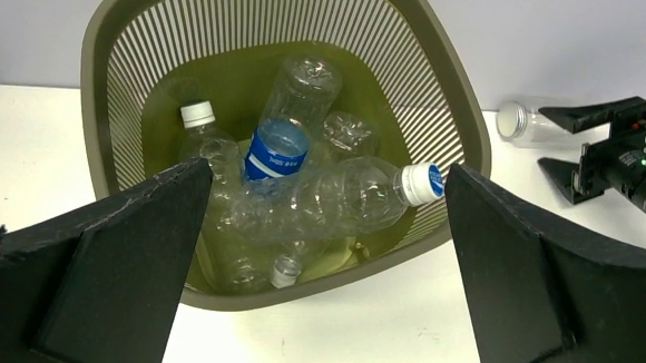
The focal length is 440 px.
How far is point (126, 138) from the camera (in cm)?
31.4
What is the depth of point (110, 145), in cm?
27.3
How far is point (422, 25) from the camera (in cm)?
34.2
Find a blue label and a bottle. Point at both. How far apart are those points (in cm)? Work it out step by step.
Blue label: at (266, 163), depth ≈ 46.2 cm
Bottle: at (307, 82), depth ≈ 41.7 cm
Difference across the image ≈ 9.3 cm
Depth difference = 46.2 - 41.7 = 4.5 cm
Distance = √(difference across the image² + depth difference²) = √(9.3² + 4.5²) = 10.3 cm
